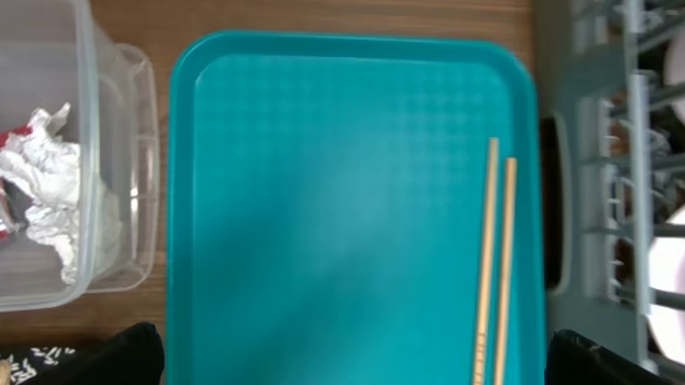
### Depth to point (254,156), please. Measure in millimetres. A rough figure will do.
about 333 millimeters

### Find the real distance, not the image one, between point (365,190) and point (436,25). Measure in millimetres. A rough figure will do.
about 162 millimeters

### Point (503,369) — depth, in millimetres? A rough figure will do.
about 334 millimeters

### From the camera, how far is point (365,190), in millimetres? A rough figure will do.
about 338 millimeters

### Please report the distance between the lens and point (593,325). Measure in millimetres. A rough figure will do.
about 289 millimeters

### the depth at point (226,40), in millimetres? A rough figure will do.
about 328 millimeters

### How far is it from point (503,369) over to point (593,325), in millimetres? A rough figure will do.
about 84 millimeters

### Report the point-to-point distance between point (226,40) and point (323,111). Measure in millimetres. A rough figure will do.
about 95 millimeters

